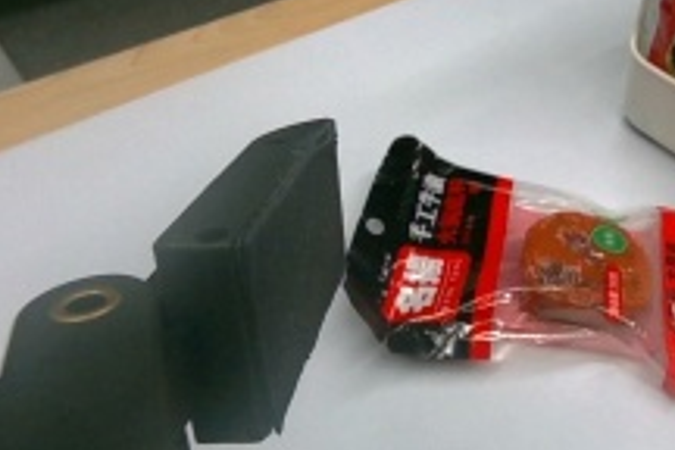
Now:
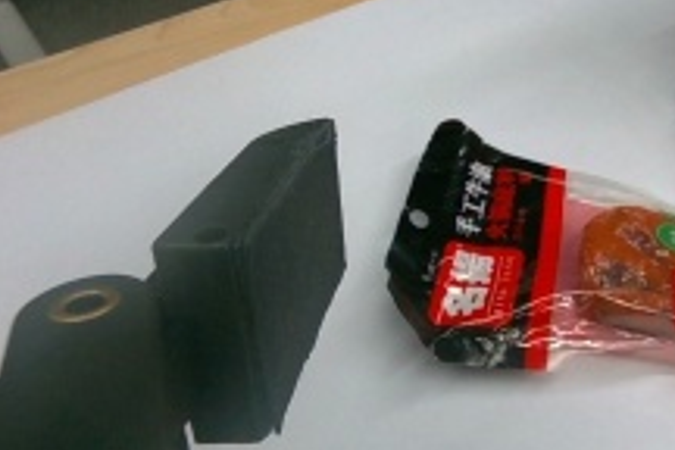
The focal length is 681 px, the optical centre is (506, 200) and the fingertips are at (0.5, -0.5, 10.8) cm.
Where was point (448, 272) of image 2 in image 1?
[401, 274]
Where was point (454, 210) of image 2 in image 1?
[408, 218]
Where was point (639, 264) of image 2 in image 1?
[574, 263]
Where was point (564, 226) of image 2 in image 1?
[508, 231]
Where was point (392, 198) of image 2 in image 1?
[352, 208]
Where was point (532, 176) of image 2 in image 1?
[481, 186]
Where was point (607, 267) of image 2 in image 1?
[546, 266]
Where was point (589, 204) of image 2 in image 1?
[531, 210]
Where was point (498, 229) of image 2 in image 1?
[448, 235]
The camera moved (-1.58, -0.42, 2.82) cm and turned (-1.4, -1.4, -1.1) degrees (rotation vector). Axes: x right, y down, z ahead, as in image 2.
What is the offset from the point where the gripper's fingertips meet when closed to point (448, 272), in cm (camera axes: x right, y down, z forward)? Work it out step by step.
In image 1: (401, 274)
Lens distortion: small
With the camera's turn undone = (401, 274) rotated by (1.4, 1.4, 1.1) degrees = (417, 255)
Disparity in x = 417 − 448 = -31 px
Pixels from centre = 417 − 506 = -89 px
Depth = (focal length × move right − pixels from centre × move ahead) ÷ disparity = (681 × (-1.58) − (-89) × 2.82) ÷ (-31) = (-1075.98 − (-250.98)) ÷ (-31) = -825 ÷ (-31) = 26.6 cm
Right of the camera = (x − centre x) × depth ÷ focal length = (448 − 506) × 26.6 ÷ 681 = -2.3 cm
Down from the camera = (y − centre y) × depth ÷ focal length = (272 − 200) × 26.6 ÷ 681 = 2.8 cm
Offset = (right, down, depth) − fingertips = (-2.3, 2.8, 26.6) − (0.5, -0.5, 10.8) = (-2.8, 3.3, 15.8) cm
Would closing now pinch that exact spot? no
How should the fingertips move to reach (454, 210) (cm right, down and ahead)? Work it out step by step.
In image 1: (408, 218)
Lens distortion: small
With the camera's turn undone = (408, 218) rotated by (1.4, 1.4, 1.1) degrees = (425, 200)
Disparity in x = 425 − 454 = -29 px
Pixels from centre = 425 − 506 = -81 px
Depth = (focal length × move right − pixels from centre × move ahead) ÷ disparity = (681 × (-1.58) − (-81) × 2.82) ÷ (-29) = (-1075.98 − (-228.42)) ÷ (-29) = -847.56 ÷ (-29) = 29.2 cm
Right of the camera = (x − centre x) × depth ÷ focal length = (454 − 506) × 29.2 ÷ 681 = -2.2 cm
Down from the camera = (y − centre y) × depth ÷ focal length = (210 − 200) × 29.2 ÷ 681 = 0.4 cm
Offset = (right, down, depth) − fingertips = (-2.2, 0.4, 29.2) − (0.5, -0.5, 10.8) = (-2.7, 0.9, 18.4) cm
Would closing now pinch that exact spot? no
